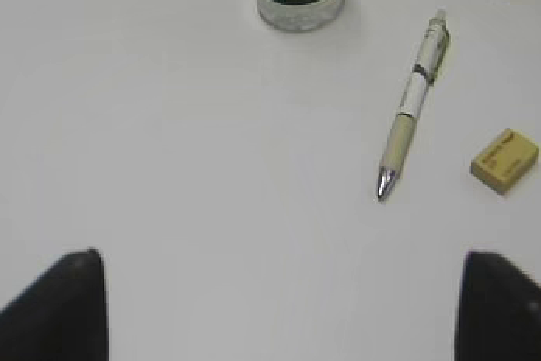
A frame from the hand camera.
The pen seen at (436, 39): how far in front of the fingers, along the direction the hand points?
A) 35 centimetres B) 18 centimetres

A)

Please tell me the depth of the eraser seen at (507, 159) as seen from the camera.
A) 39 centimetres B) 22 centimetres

A)

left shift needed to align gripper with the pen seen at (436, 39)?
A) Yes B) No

B)

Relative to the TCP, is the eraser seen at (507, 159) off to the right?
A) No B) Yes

B)

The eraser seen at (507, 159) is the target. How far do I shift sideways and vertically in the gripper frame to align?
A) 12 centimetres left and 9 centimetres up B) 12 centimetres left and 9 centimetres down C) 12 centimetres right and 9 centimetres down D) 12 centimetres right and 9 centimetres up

C)

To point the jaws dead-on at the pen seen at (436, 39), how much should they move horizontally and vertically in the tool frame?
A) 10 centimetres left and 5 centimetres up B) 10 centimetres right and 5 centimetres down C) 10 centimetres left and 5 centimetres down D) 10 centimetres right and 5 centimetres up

B)

